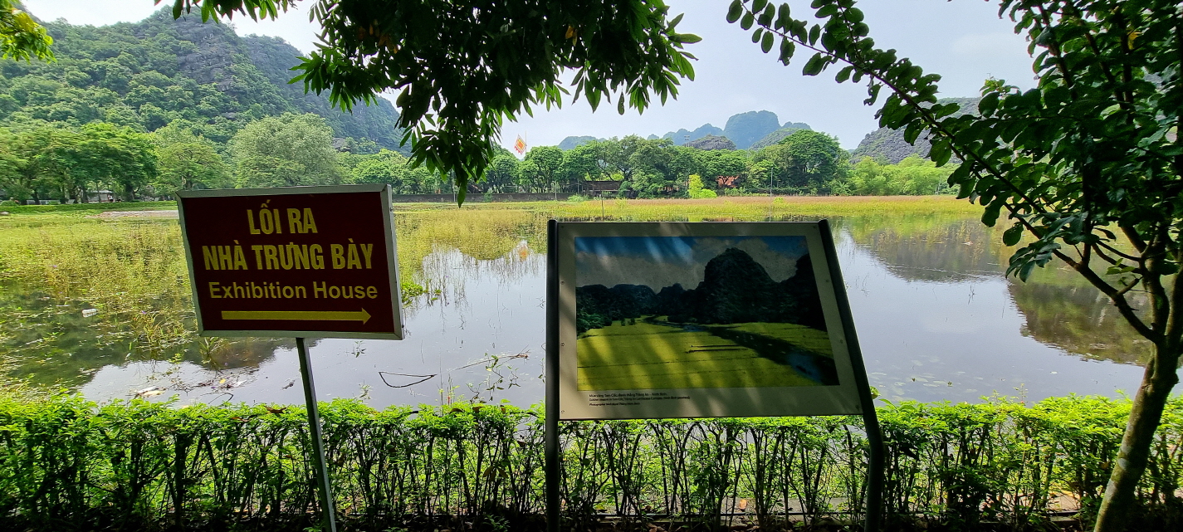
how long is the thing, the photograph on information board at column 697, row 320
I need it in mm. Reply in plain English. The estimate for the length of the photograph on information board at column 697, row 320 is 900 millimetres.
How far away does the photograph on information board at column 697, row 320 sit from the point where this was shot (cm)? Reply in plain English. The photograph on information board at column 697, row 320 has a depth from the camera of 169.2 centimetres.
